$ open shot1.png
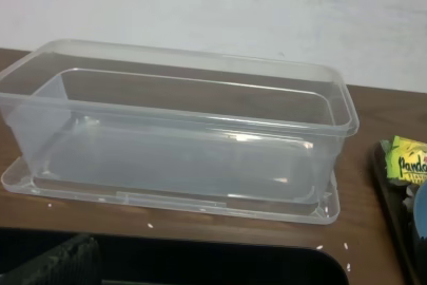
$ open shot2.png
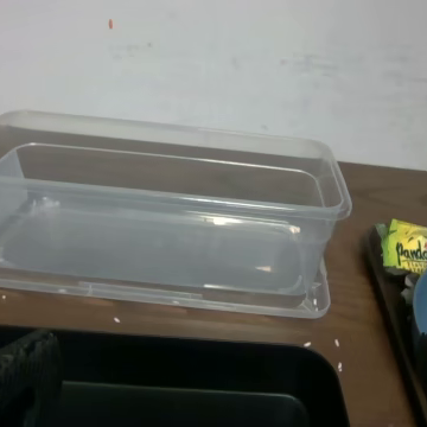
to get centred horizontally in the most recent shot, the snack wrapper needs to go left.
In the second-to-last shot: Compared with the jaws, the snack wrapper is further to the right in the image.
